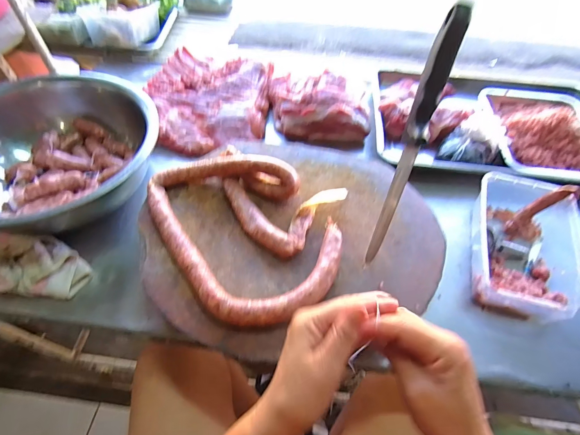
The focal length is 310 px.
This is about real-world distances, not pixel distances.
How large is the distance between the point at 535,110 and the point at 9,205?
1.177 meters

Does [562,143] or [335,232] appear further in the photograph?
[562,143]

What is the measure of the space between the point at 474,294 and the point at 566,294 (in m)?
0.141

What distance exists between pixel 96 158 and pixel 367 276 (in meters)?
0.561

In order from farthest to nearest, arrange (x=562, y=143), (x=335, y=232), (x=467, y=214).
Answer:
(x=562, y=143) > (x=467, y=214) > (x=335, y=232)

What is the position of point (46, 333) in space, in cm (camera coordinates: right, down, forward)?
(-86.1, 40.9, 109.6)

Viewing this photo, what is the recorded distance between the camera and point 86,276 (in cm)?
51.6

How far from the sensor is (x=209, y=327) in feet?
1.273

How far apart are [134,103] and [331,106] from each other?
412 millimetres

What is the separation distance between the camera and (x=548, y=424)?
83.8cm

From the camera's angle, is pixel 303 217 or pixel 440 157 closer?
pixel 303 217

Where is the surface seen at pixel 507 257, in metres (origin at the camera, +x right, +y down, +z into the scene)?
(0.392, 0.073, 0.559)

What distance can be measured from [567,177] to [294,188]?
2.037 ft

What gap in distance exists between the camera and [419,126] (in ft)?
1.113

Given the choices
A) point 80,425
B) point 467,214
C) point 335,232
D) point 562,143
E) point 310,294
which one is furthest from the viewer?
point 80,425

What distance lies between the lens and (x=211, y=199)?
514 mm

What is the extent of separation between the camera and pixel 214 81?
0.777m

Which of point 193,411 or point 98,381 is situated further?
point 98,381

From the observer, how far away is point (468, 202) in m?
0.648

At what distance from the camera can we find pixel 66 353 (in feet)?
2.809

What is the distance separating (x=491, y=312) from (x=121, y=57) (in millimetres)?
1127

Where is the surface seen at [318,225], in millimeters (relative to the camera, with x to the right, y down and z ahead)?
(46, 12, 497)

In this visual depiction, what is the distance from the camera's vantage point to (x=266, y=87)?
2.643 ft
